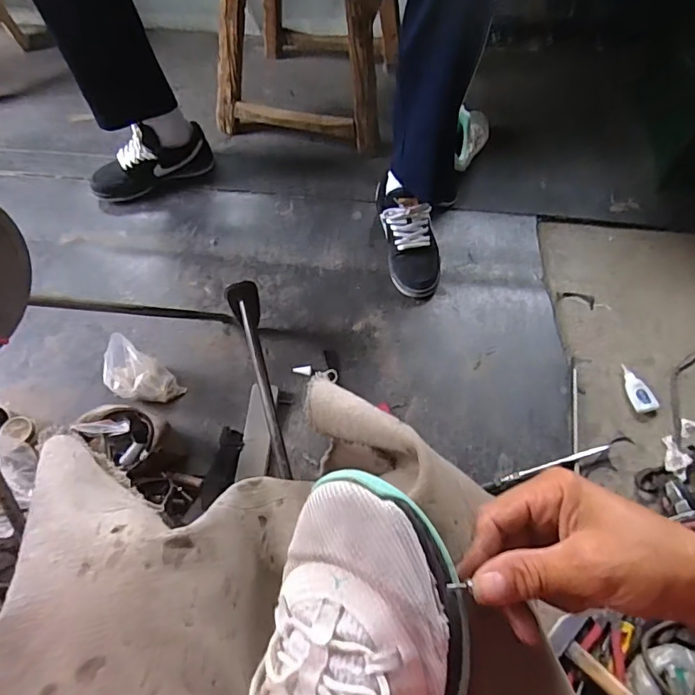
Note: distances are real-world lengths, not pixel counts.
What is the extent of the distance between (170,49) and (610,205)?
3.386ft

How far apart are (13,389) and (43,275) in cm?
24.1

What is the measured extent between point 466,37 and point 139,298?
66.7 centimetres

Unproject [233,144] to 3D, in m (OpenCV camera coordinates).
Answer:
(-0.246, -0.438, 1.077)

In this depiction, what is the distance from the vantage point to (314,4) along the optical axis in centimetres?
118.9

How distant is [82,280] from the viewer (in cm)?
93.6

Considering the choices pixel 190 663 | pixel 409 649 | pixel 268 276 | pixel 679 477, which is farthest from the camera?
pixel 268 276

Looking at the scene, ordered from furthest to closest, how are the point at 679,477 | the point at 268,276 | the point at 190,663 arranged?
1. the point at 268,276
2. the point at 679,477
3. the point at 190,663

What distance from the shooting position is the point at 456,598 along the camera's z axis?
0.896ft

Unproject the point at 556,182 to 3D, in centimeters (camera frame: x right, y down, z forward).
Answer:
(41.7, -33.1, 99.9)

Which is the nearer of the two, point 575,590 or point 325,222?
point 575,590

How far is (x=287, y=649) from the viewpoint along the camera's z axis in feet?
0.87

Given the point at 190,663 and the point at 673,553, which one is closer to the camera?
the point at 673,553

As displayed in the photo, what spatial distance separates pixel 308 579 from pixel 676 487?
0.65m

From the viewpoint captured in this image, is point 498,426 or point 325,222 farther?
point 325,222

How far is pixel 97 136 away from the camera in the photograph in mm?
1060

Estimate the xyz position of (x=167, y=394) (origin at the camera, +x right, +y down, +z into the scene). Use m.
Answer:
(-0.293, 0.076, 0.811)

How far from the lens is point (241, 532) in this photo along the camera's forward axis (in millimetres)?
411

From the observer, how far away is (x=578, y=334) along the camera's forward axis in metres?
0.89

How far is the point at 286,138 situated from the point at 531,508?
0.99m

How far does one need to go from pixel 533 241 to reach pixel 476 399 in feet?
1.15

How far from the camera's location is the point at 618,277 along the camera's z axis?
914 millimetres

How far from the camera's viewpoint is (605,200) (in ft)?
3.17
